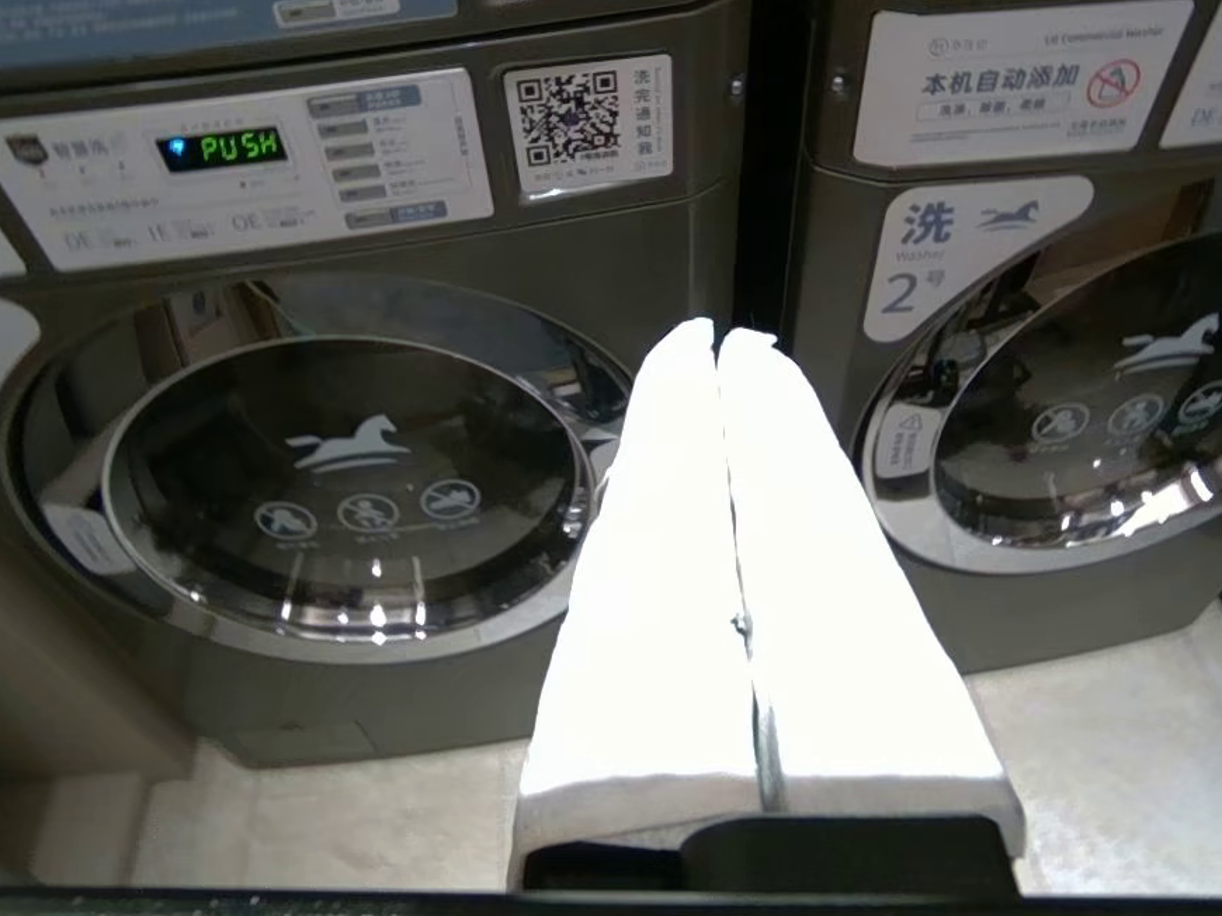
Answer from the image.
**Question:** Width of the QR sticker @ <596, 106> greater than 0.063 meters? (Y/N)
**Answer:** Y

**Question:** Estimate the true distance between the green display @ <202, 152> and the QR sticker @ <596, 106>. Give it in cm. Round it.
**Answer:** approx. 23 centimeters

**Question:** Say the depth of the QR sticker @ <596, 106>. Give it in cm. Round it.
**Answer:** approx. 56 centimeters

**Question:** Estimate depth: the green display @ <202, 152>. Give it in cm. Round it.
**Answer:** approx. 54 centimeters

